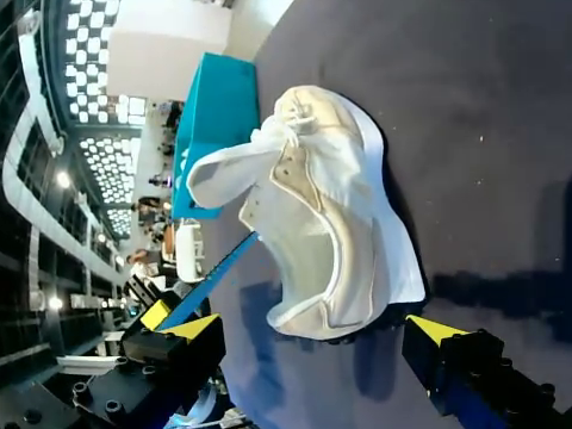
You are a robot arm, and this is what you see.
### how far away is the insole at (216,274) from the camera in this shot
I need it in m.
Roughly 0.18m.

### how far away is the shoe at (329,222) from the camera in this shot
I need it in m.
Roughly 0.17m.

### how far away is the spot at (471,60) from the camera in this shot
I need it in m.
Roughly 0.14m.

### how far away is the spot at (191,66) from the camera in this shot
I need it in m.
Roughly 4.60m.

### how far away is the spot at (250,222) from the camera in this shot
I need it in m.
Roughly 0.22m.

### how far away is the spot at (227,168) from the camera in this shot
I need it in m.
Roughly 0.19m.

